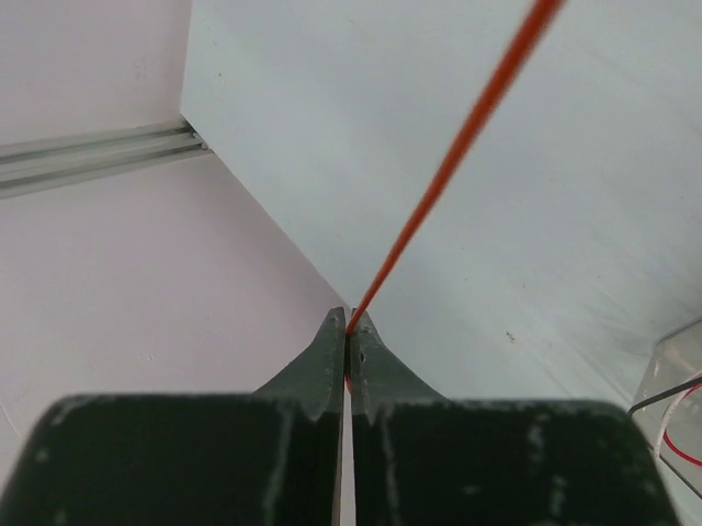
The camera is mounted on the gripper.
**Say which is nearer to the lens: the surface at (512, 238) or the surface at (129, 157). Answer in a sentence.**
The nearer to the camera, of the surface at (512, 238) and the surface at (129, 157), is the surface at (512, 238).

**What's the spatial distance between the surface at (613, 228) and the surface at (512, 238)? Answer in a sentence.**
The distance of the surface at (613, 228) from the surface at (512, 238) is about 53 mm.

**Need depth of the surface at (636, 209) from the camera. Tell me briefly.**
The surface at (636, 209) is at a depth of 202 mm.

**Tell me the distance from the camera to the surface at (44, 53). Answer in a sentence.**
The camera's distance to the surface at (44, 53) comes out to 325 mm.

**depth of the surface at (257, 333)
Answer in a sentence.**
Seen from the camera, the surface at (257, 333) lies at a depth of 374 mm.

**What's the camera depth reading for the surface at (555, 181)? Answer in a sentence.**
The z-distance from the camera to the surface at (555, 181) is 222 mm.

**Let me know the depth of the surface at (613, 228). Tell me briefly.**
The depth of the surface at (613, 228) is 212 mm.

